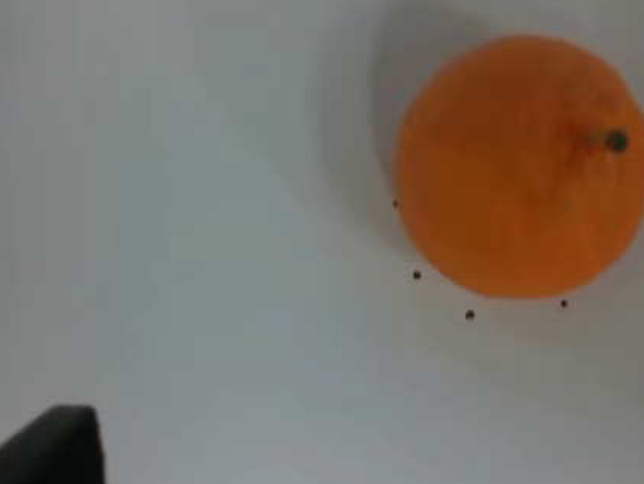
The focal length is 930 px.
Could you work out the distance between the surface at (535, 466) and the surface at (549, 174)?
approximately 4.6 inches
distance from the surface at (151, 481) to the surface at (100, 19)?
approximately 6.3 inches
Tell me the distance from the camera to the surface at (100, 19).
approximately 13.1 inches
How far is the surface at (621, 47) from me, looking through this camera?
approximately 13.0 inches
